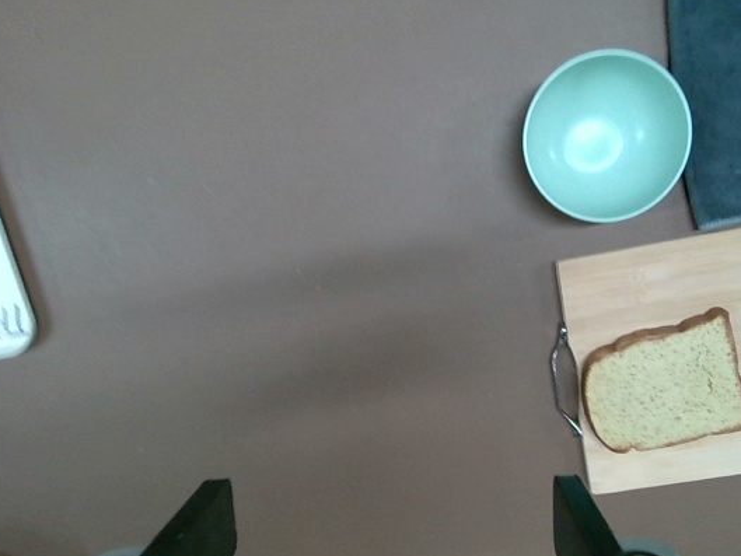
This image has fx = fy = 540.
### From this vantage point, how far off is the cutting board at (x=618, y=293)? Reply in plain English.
Relative to the camera, the cutting board at (x=618, y=293) sits at a depth of 49.6 cm.

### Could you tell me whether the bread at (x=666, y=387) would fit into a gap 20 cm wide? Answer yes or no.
Yes.

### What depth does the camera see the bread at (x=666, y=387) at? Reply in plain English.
From the viewpoint of this photo, the bread at (x=666, y=387) is 49.3 cm away.

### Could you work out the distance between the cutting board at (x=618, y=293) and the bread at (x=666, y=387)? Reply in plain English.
A string stretched from the cutting board at (x=618, y=293) to the bread at (x=666, y=387) would measure 9.6 cm.

